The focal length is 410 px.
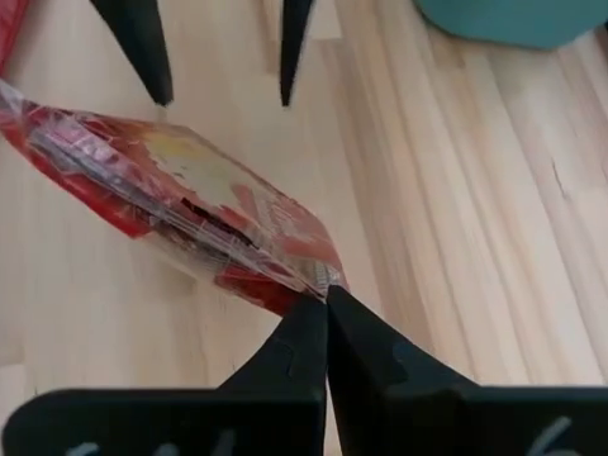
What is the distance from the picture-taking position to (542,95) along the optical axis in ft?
1.101

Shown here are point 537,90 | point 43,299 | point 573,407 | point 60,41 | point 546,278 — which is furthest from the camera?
point 537,90

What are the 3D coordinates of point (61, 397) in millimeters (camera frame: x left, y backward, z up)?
(21, -34, -14)

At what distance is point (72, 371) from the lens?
208 mm

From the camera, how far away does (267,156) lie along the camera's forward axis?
0.266m

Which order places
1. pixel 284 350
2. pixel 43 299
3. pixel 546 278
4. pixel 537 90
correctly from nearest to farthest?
pixel 284 350 < pixel 43 299 < pixel 546 278 < pixel 537 90

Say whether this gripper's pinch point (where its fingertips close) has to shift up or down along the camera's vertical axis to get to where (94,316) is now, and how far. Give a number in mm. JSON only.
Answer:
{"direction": "down", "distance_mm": 29}

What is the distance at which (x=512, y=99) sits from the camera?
328 mm

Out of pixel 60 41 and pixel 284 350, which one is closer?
pixel 284 350

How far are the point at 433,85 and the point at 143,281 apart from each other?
9.74 inches

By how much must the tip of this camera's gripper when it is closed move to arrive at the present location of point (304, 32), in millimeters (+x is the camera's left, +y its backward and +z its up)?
(6, -60, 100)

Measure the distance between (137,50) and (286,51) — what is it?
0.065 metres

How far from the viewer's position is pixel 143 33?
17.4 cm

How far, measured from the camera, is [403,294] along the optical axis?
0.866ft

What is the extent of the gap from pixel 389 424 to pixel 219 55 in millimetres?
271

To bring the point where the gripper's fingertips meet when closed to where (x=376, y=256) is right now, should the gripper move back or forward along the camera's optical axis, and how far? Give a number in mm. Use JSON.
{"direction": "forward", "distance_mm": 157}

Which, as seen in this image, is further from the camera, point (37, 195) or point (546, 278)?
point (546, 278)

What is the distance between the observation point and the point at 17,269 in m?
0.214

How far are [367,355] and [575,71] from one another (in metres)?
0.387

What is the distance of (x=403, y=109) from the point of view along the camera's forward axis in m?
0.300

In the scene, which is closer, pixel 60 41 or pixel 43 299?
pixel 43 299

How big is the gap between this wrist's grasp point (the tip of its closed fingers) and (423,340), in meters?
0.172

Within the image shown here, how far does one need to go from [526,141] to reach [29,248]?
345 mm

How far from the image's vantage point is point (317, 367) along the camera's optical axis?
6.4 cm

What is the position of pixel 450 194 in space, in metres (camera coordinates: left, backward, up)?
(-0.102, -0.291, 0.023)

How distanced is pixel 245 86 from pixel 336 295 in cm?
21.4

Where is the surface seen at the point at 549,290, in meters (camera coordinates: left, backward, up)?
(-0.170, -0.291, -0.044)
